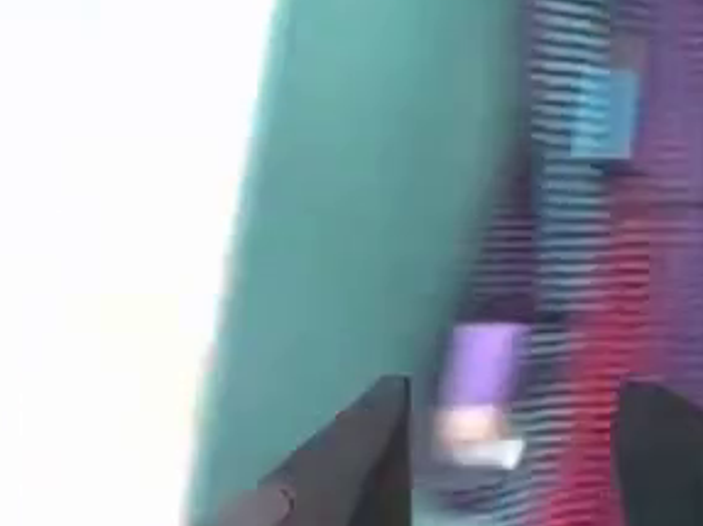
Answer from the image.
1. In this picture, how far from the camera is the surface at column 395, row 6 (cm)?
15.6 centimeters.
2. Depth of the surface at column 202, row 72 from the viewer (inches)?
8.3 inches from the camera.
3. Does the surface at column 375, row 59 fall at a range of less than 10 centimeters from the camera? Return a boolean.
false
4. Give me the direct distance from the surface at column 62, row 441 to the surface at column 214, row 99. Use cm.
The distance is about 10.2 centimeters.
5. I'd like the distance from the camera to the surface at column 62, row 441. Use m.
Somewhere near 0.227 meters.
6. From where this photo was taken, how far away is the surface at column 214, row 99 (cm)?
20.9 centimeters or so.
